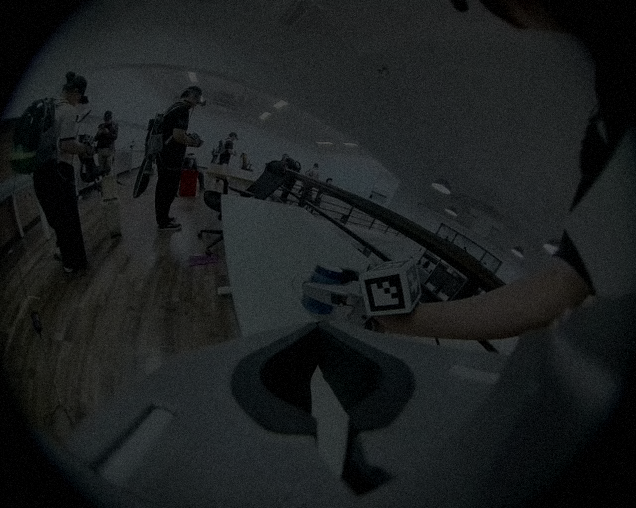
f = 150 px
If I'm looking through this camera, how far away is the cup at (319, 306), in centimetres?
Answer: 31.1 centimetres
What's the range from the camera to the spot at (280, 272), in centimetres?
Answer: 40.1 centimetres
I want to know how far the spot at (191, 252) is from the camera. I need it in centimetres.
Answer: 129.3 centimetres
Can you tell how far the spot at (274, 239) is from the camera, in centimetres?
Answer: 54.8 centimetres
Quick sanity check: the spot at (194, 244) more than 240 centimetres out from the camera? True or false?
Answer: false
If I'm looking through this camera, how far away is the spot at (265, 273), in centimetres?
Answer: 37.5 centimetres
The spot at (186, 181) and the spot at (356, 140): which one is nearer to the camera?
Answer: the spot at (186, 181)
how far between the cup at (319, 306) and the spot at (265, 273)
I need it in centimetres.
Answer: 16.4 centimetres
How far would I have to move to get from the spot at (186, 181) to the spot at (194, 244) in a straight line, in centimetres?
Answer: 202.8 centimetres
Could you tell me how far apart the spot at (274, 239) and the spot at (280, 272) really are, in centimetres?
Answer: 18.9 centimetres
